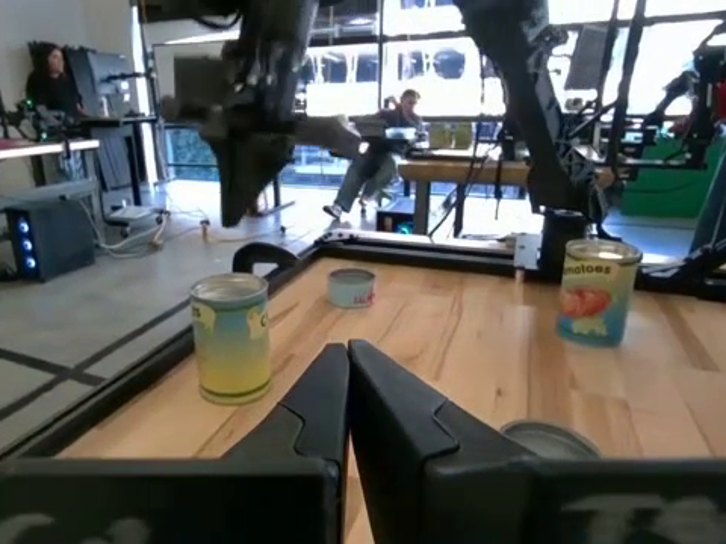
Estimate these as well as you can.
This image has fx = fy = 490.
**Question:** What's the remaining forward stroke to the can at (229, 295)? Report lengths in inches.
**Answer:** That'd be 11.1 in.

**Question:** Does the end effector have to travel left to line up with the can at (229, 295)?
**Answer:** Yes

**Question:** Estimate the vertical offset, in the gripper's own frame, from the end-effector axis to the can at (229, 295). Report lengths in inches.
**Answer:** You'd move 3.8 in down.

